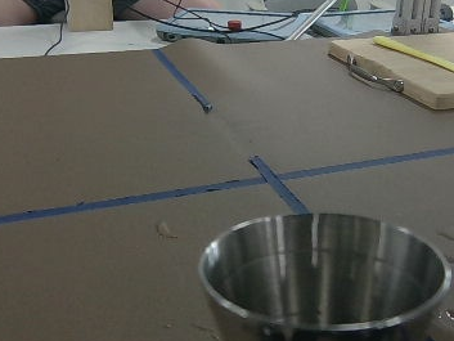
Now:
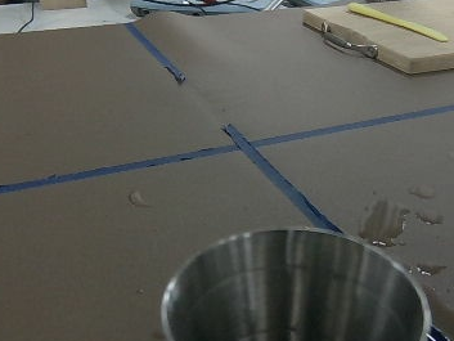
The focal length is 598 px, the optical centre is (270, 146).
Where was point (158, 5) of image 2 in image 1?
[183, 30]
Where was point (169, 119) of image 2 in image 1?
[195, 148]
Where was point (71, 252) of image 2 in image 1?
[98, 283]
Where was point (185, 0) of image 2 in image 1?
[210, 26]
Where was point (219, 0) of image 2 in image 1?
[243, 27]
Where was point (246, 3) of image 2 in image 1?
[270, 31]
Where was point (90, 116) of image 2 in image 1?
[118, 143]
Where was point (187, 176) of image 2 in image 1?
[213, 208]
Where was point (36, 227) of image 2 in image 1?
[64, 255]
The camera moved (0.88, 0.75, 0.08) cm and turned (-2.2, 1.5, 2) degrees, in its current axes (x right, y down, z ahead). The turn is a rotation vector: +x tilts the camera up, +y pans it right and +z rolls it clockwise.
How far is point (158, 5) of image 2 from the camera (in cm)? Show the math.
Same point in image 1: (183, 30)
Lens distortion: small
Corrected for the turn = (183, 30) rotated by (2.2, -1.5, -2) degrees = (162, 9)
Parallax in x = 162 − 158 = 4 px, too small to triangulate
Estimated depth ≈ 121.3 cm
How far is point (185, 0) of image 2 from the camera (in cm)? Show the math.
Same point in image 1: (210, 26)
Lens distortion: small
Corrected for the turn = (210, 26) rotated by (2.2, -1.5, -2) degrees = (189, 4)
Parallax in x = 189 − 185 = 4 px, too small to triangulate
Estimated depth ≈ 122.3 cm
